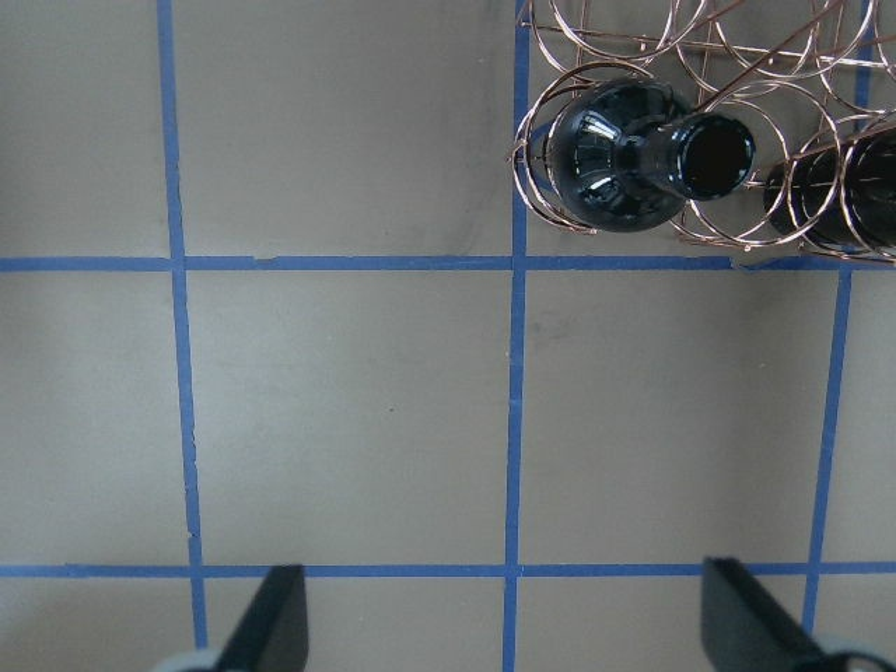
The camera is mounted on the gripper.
Give the sideways, vertical and forward/back distances from the fingertips to the bottle at 630,153.

Right: 6.1 centimeters; up: 12.3 centimeters; forward: 11.4 centimeters

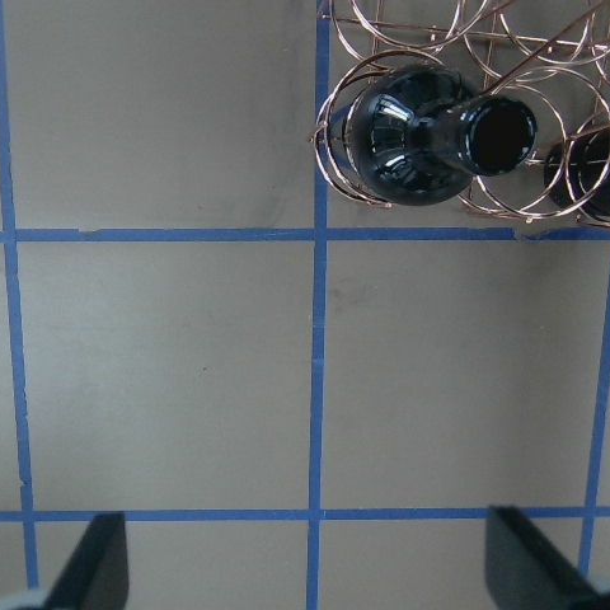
Give the sideways, vertical and forward/back distances from the fingertips to the bottle at 423,134.

Right: 6.0 centimeters; up: 12.4 centimeters; forward: 10.9 centimeters

